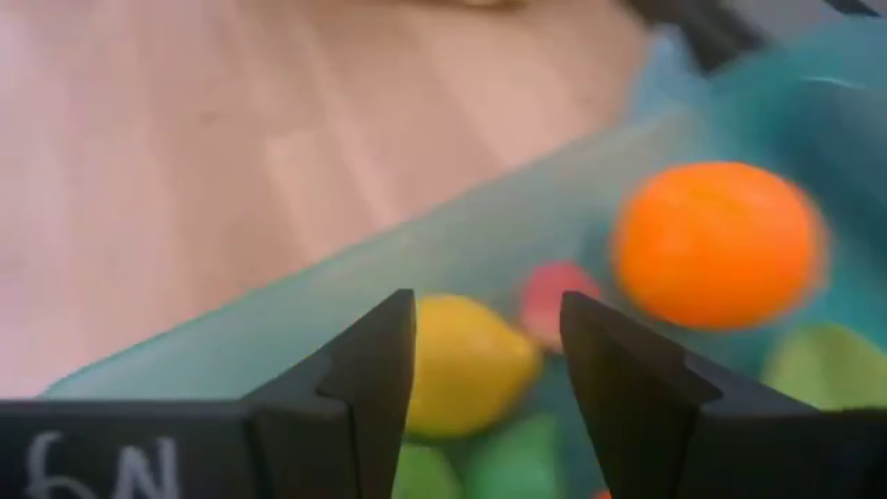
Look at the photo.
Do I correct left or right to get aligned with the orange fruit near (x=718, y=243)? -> Right, judging by the image.
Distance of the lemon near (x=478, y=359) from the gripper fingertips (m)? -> It's 0.020 metres.
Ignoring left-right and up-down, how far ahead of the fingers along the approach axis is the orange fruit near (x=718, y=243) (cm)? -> About 2.2 centimetres, forward only.
